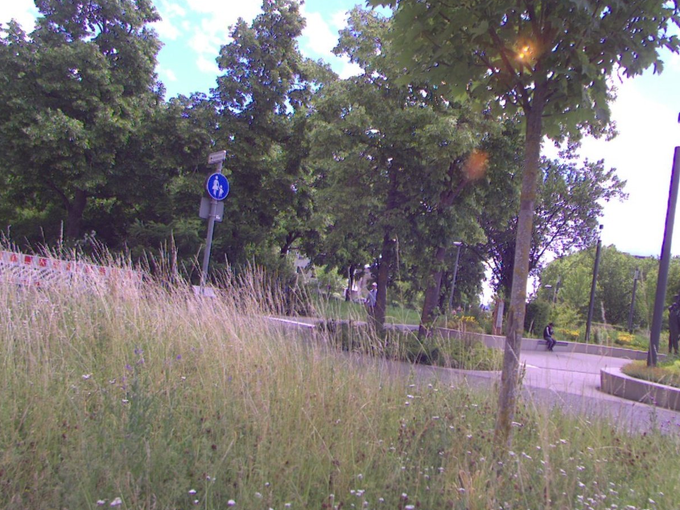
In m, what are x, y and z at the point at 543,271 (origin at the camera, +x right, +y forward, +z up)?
(12.30, 32.67, -0.96)

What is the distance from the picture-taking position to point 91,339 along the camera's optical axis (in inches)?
206

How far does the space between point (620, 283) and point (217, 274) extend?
213ft

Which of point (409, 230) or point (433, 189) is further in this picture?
point (409, 230)

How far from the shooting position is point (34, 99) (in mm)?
20271

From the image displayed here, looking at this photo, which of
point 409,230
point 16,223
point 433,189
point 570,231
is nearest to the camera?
point 433,189

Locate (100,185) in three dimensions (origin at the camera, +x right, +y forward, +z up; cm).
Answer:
(-842, 2110, 232)

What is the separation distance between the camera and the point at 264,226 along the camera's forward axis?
2168 cm

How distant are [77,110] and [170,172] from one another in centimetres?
383

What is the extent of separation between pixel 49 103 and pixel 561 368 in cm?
2059

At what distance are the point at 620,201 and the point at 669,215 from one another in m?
15.3

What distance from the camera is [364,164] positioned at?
1501 cm

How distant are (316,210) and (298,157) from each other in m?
2.21

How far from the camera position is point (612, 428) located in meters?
7.43

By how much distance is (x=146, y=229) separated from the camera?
70.5 ft

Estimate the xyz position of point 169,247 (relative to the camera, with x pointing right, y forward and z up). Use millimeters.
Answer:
(-5757, 19815, 202)

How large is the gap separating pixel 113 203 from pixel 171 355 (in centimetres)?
2313

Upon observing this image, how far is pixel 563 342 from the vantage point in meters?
25.4

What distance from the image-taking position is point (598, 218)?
85.1 ft

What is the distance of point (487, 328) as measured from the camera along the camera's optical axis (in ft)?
76.8

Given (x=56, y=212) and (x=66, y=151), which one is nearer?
(x=66, y=151)

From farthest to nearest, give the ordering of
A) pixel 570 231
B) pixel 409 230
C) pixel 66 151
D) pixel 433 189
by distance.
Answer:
pixel 570 231
pixel 66 151
pixel 409 230
pixel 433 189
